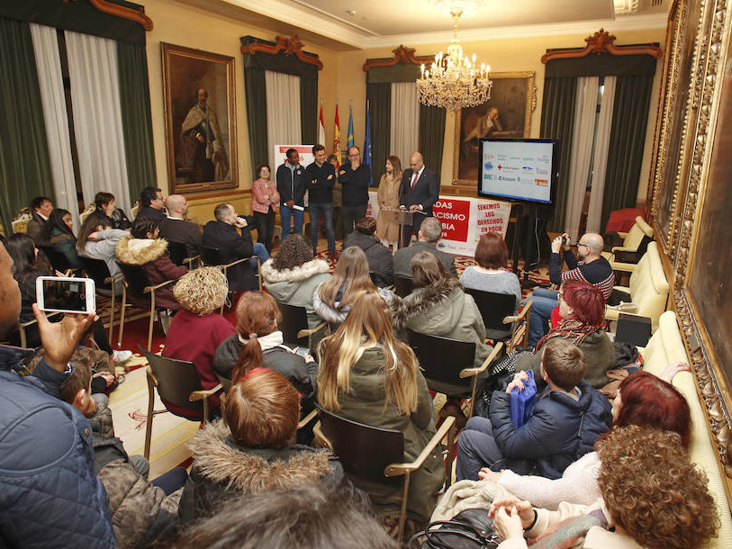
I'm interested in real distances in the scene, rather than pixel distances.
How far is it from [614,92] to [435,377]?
24.2 ft

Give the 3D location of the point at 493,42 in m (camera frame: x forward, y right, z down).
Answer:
(9.08, 2.38, -4.32)

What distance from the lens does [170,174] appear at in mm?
7324

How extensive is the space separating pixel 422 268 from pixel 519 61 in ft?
24.1

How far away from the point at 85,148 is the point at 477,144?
22.0ft

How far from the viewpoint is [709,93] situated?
8.21ft

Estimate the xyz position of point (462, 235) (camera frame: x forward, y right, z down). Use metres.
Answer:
(7.75, 1.53, -0.62)

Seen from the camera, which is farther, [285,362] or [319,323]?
[319,323]

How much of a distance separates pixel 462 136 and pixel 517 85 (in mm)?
1334

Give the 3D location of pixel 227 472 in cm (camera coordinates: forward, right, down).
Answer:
(138, -39, 56)

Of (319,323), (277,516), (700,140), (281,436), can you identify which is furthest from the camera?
(319,323)

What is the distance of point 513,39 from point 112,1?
6553 millimetres

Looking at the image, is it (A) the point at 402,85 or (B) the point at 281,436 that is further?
(A) the point at 402,85

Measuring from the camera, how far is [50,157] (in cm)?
590

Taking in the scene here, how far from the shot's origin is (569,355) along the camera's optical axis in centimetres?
204

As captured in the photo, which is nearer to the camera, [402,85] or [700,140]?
[700,140]

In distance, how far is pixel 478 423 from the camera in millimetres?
2513

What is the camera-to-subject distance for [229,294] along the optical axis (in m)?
5.69

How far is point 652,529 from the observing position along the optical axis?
1.20 metres

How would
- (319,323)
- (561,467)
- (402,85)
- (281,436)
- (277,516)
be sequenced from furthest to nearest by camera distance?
(402,85)
(319,323)
(561,467)
(281,436)
(277,516)

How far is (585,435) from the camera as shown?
2030 millimetres

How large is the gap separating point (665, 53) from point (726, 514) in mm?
6594

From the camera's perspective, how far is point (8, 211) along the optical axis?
5.50m
